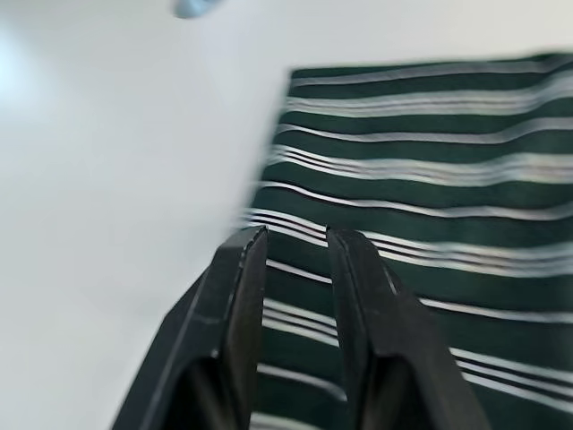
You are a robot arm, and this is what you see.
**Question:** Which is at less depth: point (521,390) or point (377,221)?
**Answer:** Point (521,390)

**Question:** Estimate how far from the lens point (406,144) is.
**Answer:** 16.6 cm

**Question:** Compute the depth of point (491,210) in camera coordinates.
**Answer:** 13.4 cm

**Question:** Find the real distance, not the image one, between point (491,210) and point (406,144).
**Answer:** 6.0 cm

